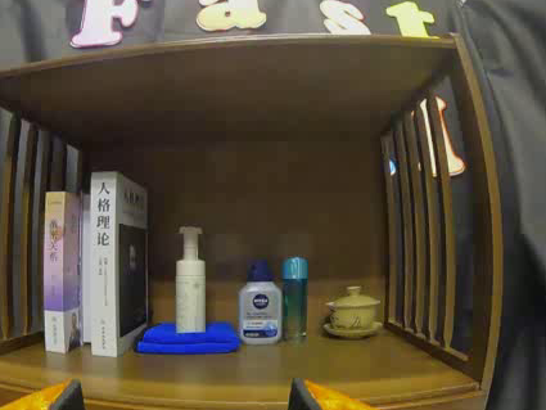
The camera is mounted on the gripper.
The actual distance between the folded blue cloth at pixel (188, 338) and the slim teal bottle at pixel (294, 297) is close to 6.5 in.
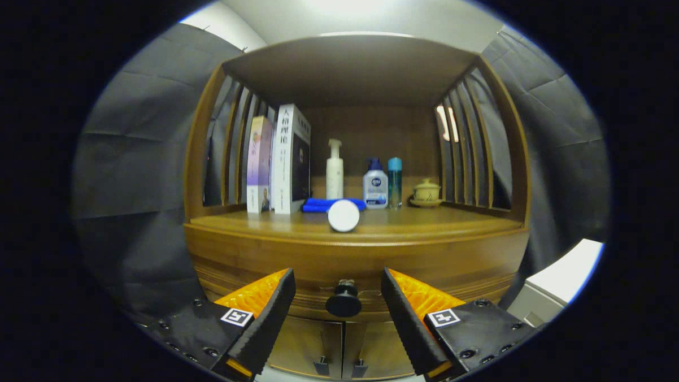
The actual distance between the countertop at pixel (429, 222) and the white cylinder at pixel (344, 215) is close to 5.6 in.
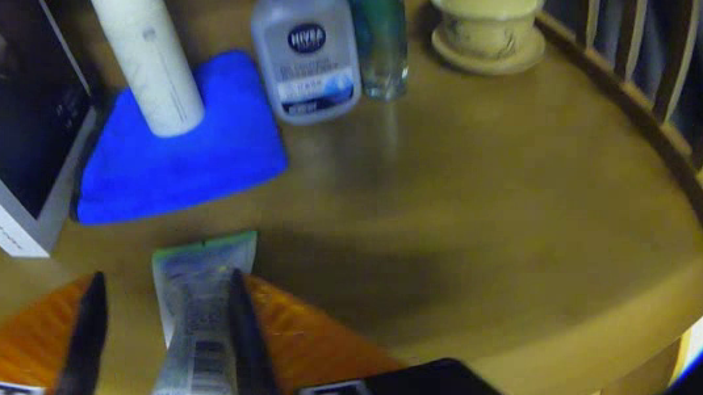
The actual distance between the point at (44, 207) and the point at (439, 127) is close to 10.1 in.
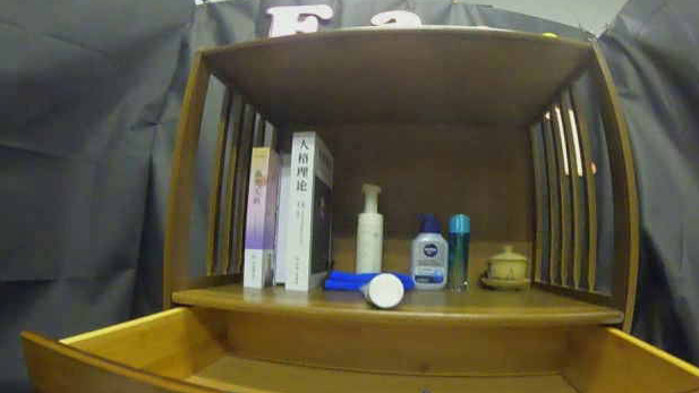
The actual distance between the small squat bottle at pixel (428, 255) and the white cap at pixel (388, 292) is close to 9.4 in.
